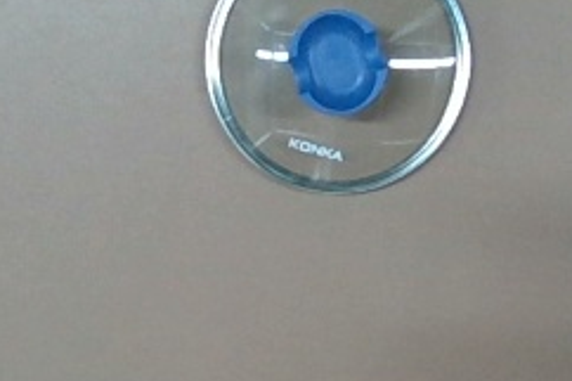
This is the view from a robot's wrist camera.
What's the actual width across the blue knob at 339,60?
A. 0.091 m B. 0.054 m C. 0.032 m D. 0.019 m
B
